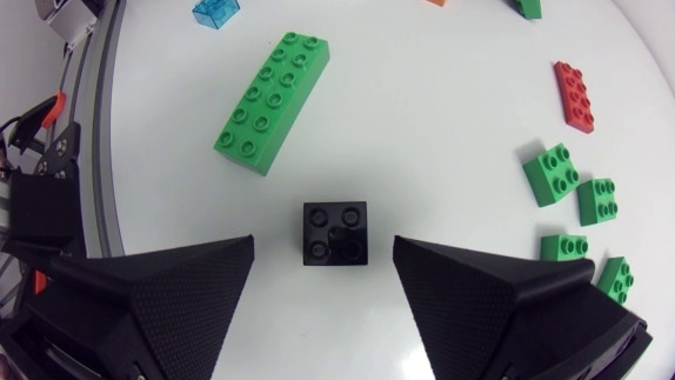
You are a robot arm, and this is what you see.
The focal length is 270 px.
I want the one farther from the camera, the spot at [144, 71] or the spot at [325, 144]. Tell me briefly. The spot at [144, 71] is further.
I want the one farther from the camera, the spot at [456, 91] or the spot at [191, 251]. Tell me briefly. The spot at [456, 91] is further.
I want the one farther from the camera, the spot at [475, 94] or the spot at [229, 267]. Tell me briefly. The spot at [475, 94] is further.
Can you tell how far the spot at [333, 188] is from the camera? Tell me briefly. Somewhere near 152 mm.
